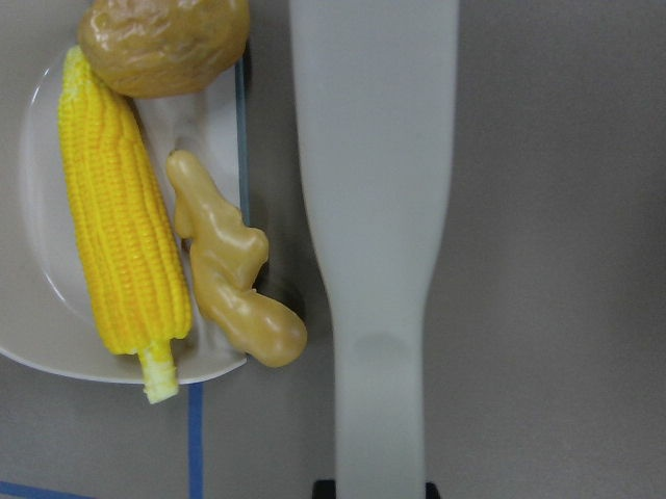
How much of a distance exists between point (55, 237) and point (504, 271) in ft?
0.901

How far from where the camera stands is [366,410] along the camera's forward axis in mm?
130

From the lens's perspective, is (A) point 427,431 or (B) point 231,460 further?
(B) point 231,460

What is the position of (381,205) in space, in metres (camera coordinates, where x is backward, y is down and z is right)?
(-0.121, -0.011, 0.012)

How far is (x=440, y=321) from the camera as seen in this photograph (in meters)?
0.274

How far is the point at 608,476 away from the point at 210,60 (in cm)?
31.2

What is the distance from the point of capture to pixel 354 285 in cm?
12.6

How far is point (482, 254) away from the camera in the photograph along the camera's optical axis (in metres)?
0.264

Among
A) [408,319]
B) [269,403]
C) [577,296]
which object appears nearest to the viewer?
[408,319]

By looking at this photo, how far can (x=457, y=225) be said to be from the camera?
0.266 metres

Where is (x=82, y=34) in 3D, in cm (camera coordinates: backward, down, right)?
(-23.8, -10.6, -12.5)

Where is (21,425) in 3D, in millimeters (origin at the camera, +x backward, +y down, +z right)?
(-350, 130, -229)

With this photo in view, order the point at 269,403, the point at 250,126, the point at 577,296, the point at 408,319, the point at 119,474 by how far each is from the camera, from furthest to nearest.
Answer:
the point at 119,474 > the point at 269,403 > the point at 250,126 > the point at 577,296 > the point at 408,319

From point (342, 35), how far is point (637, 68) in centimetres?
19.6

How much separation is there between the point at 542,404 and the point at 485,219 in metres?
0.108

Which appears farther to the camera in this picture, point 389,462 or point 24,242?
point 24,242

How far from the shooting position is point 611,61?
0.787ft

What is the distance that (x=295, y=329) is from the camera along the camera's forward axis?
26.7 cm

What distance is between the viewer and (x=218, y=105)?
0.282m

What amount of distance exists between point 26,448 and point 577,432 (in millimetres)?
373

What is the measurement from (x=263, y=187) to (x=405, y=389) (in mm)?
184

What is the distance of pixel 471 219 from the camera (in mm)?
264

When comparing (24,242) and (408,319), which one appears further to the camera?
(24,242)
